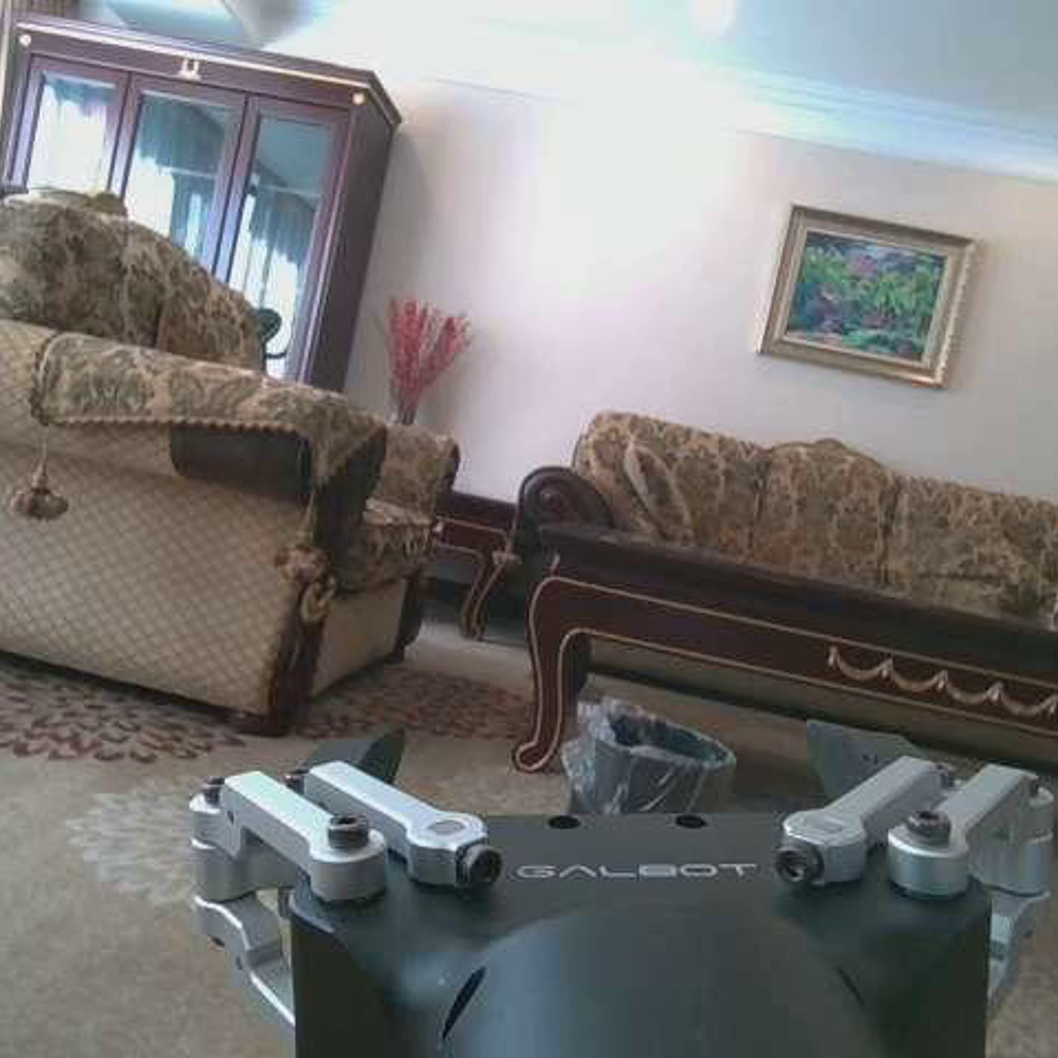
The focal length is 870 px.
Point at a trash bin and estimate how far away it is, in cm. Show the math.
Position in the image: (631, 761)
Endpoints: (563, 754), (732, 754)
Size in the image = 732 - 563 = 169 px
True size: about 24.5 cm
Depth = focal length * true size / size in the image = 870 * 24.5 / 169 = 126.1 cm
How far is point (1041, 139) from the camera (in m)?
3.643
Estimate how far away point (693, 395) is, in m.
3.809
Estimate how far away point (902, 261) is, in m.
3.700
